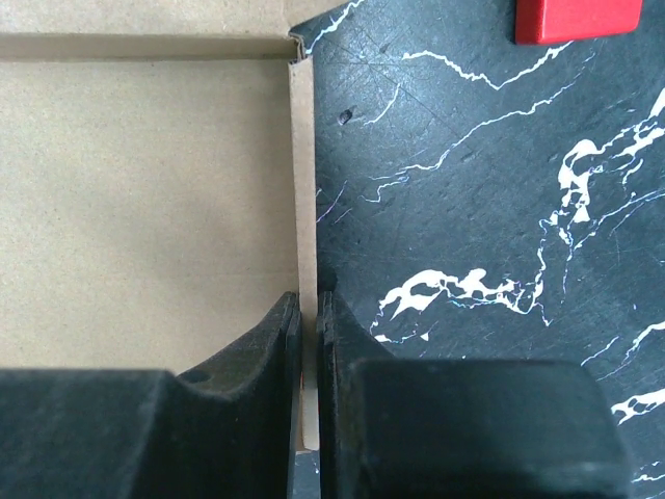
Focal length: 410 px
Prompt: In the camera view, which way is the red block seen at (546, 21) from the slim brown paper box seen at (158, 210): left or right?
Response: right

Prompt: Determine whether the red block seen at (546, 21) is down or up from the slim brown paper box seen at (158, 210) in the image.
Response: up

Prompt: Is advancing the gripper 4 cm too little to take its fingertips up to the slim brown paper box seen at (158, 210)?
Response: no

